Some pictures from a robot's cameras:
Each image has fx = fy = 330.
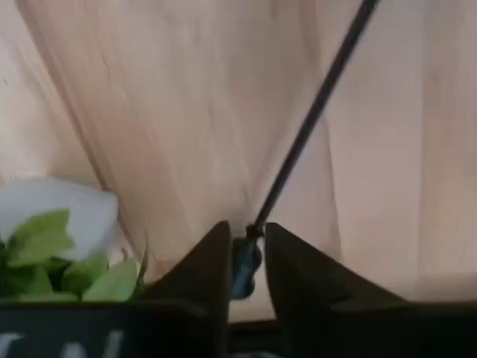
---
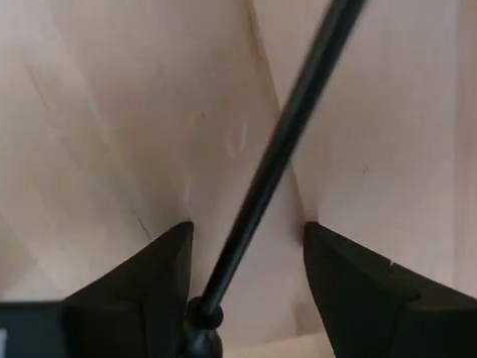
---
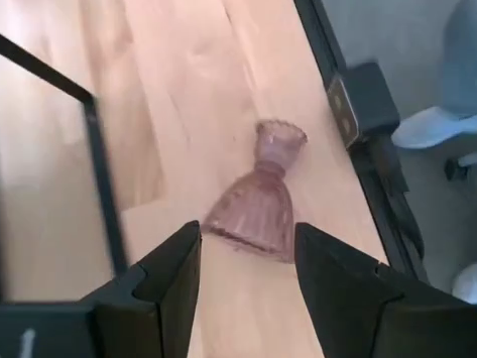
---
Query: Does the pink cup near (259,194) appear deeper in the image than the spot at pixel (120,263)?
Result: no
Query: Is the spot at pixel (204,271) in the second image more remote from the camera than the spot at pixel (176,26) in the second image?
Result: yes
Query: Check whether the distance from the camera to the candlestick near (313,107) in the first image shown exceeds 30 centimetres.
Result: no
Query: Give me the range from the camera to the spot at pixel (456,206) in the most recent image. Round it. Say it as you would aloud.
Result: eighty-five centimetres
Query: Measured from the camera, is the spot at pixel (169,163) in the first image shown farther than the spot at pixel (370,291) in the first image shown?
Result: yes
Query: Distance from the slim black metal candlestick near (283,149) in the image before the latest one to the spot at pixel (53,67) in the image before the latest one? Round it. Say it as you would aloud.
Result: seven centimetres
